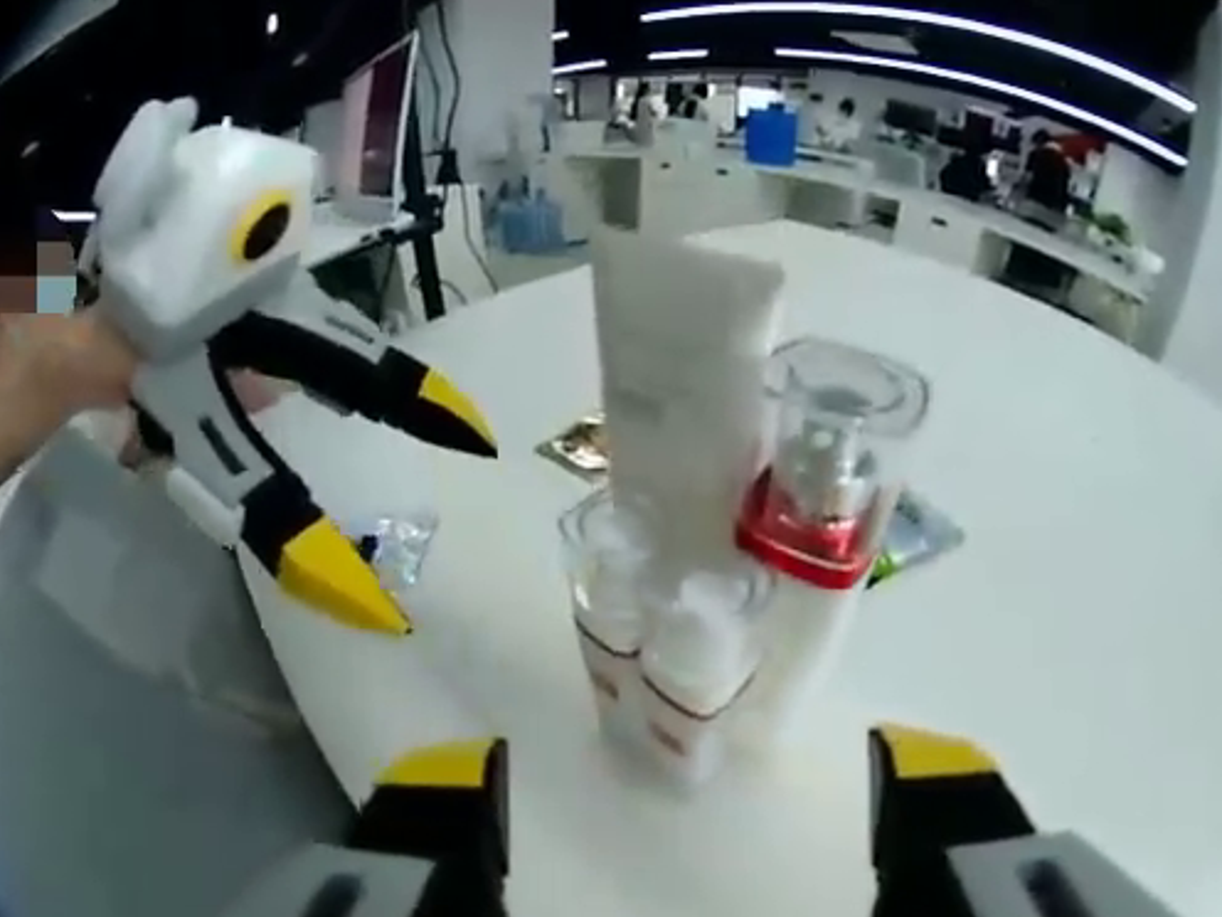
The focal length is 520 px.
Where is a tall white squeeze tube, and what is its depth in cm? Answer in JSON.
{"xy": [686, 314], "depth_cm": 11.9}
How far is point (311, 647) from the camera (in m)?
0.226
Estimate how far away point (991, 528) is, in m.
0.314
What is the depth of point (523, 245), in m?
3.120
